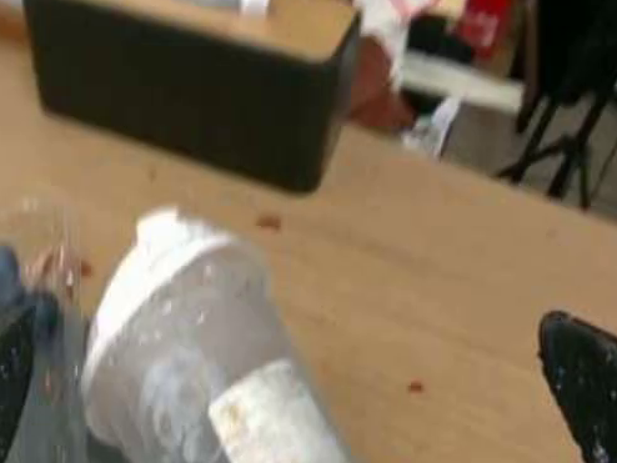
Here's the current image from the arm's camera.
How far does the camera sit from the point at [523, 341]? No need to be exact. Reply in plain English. It's roughly 34cm from the lens.
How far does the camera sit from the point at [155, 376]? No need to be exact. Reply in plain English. It's roughly 19cm from the lens.
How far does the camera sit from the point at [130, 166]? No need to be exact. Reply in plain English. It's roughly 40cm from the lens.
